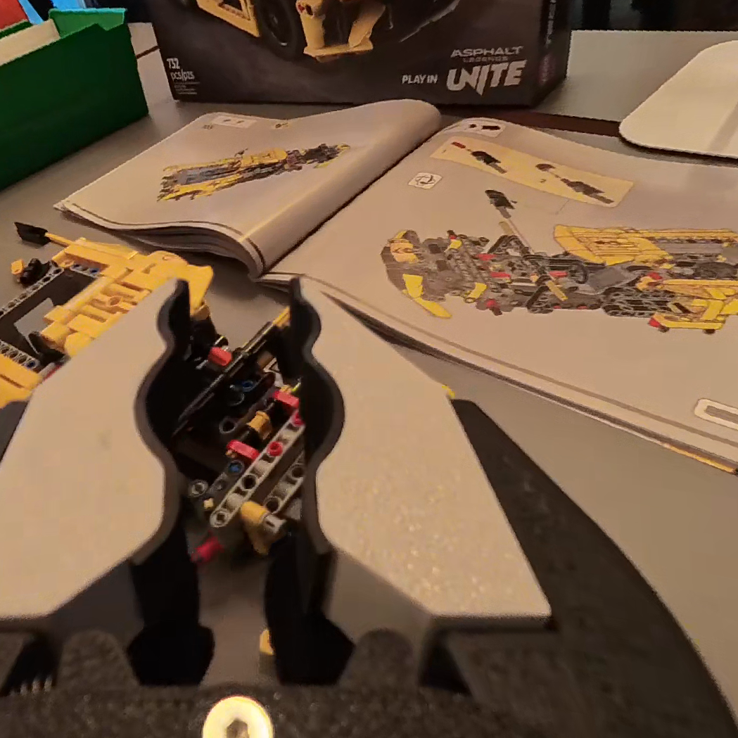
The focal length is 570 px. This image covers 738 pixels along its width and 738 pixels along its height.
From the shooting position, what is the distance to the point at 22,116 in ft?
1.55

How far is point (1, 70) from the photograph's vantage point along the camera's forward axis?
0.44 meters

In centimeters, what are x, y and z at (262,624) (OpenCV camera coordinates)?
(-3.8, 8.5, 19.0)

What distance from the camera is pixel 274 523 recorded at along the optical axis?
0.608 feet

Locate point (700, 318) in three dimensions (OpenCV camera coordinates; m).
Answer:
(0.130, -0.022, 0.269)

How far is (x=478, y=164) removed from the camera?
0.36 meters

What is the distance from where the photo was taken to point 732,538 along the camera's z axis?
20.4 cm

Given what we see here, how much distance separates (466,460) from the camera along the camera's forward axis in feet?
0.29

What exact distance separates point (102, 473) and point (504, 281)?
25.3 cm

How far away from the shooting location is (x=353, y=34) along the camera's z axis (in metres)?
0.45

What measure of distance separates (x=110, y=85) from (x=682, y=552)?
0.60 meters

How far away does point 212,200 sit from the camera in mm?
371

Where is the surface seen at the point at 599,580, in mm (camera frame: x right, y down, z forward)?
(25, 24, 75)

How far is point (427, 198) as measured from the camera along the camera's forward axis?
34.2 centimetres
